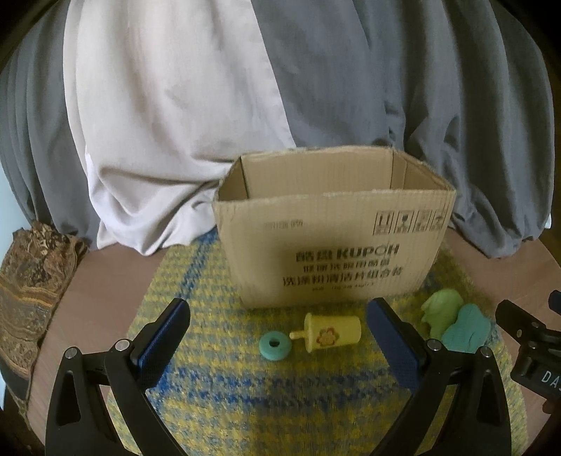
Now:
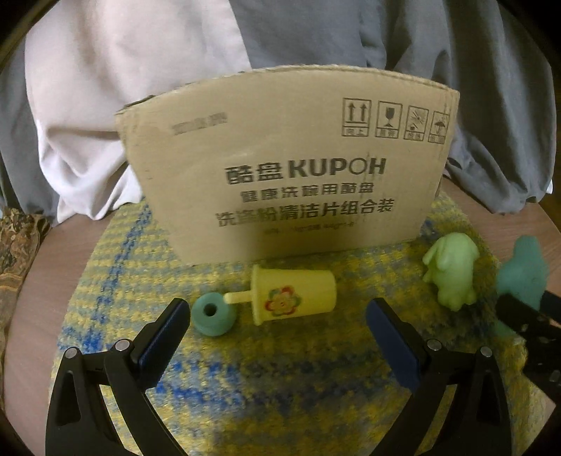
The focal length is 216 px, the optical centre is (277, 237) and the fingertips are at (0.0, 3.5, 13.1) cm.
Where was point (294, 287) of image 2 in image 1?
[334, 328]
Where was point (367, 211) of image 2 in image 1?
[384, 276]
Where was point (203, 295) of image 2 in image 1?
[267, 332]
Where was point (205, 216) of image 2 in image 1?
[273, 278]
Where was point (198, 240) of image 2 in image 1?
[264, 293]
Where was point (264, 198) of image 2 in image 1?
[318, 270]
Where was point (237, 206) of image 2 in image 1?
[299, 273]
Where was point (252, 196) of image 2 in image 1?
[310, 268]
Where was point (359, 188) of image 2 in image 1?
[380, 262]
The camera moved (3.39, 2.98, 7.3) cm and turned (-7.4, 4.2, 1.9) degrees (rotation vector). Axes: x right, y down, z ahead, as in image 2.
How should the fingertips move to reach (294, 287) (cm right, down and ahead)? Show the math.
Match in image 1: (334, 328)
Lens distortion: too large to triangulate
Depth ≈ 13.7 cm
Right of the camera = (x - centre x) * depth / focal length = (294 - 277) * 13.7 / 216 = 1.1 cm
Down from the camera = (y - centre y) * depth / focal length = (287 - 237) * 13.7 / 216 = 3.2 cm
Offset = (right, down, depth) - fingertips = (1.1, 3.2, 13.7) - (0.0, 3.5, 13.1) = (1.1, -0.3, 0.6) cm
Between the fingers? maybe
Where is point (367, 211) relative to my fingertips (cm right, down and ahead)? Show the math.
Match in image 1: (384, 276)
Lens distortion: too large to triangulate
Depth ≈ 15.5 cm
Right of the camera ≈ 6.9 cm
Down from the camera ≈ -2.0 cm
Offset = (right, down, depth) - fingertips = (6.9, -2.0, 15.5) - (0.0, 3.5, 13.1) = (6.9, -5.5, 2.4) cm
Between the fingers? no
